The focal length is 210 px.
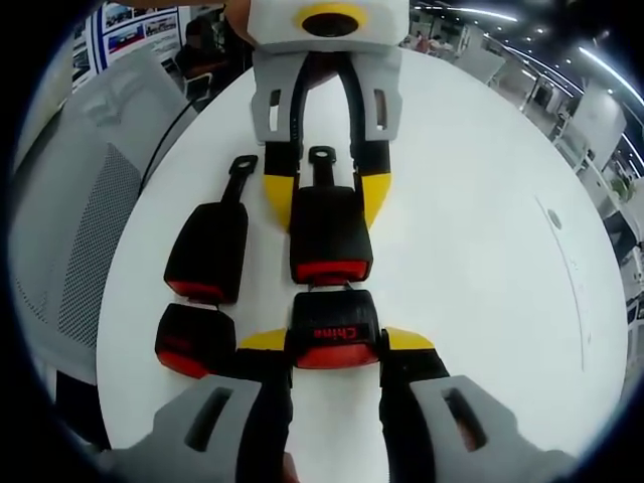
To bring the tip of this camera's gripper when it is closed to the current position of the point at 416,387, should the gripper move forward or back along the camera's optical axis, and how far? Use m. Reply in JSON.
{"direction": "back", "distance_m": 0.068}

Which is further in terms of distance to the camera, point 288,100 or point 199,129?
point 199,129

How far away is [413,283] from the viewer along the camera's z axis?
0.157 m

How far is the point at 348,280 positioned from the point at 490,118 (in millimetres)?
553

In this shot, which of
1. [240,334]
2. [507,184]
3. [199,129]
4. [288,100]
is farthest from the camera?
[199,129]

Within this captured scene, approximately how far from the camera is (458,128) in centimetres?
28.6

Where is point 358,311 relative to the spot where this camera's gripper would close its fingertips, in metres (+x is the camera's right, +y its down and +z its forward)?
(0.015, -0.020, -0.004)

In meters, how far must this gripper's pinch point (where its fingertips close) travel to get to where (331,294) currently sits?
0.029

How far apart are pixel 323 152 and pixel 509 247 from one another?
24.1cm

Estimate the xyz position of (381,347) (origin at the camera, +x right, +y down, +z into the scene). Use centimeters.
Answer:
(3.0, 5.9, 10.4)

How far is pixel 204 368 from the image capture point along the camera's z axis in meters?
0.089

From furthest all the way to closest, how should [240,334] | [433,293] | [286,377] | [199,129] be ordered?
1. [199,129]
2. [433,293]
3. [240,334]
4. [286,377]

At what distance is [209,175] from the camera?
0.206 meters

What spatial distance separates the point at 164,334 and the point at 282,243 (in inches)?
4.45

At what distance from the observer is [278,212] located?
152 mm

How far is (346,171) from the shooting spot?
21.1 centimetres

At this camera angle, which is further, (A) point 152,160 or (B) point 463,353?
(A) point 152,160

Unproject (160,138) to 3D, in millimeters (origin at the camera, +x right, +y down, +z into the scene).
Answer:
(-272, -167, 237)

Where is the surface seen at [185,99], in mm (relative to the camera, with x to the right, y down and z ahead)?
(-256, -256, 256)

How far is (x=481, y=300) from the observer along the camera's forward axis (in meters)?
0.150

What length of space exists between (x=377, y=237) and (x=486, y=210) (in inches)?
6.11

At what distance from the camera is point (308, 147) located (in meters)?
0.229

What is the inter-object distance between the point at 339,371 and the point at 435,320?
8.1 centimetres

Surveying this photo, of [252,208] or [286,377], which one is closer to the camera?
[286,377]

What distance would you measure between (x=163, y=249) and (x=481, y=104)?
75.2 centimetres

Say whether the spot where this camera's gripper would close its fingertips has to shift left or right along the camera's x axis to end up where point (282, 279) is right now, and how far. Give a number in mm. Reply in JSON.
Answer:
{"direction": "left", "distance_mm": 37}

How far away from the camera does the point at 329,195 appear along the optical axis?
153 millimetres
